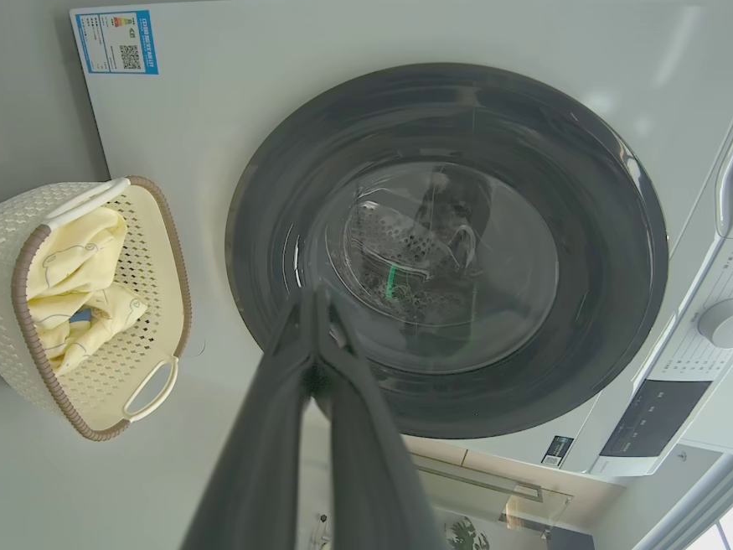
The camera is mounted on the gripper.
How wide is the blue sticker near column 116, row 31, so I know how far to open the claw (centimeters)? Roughly is fine.
Answer: My estimate is 6 cm.
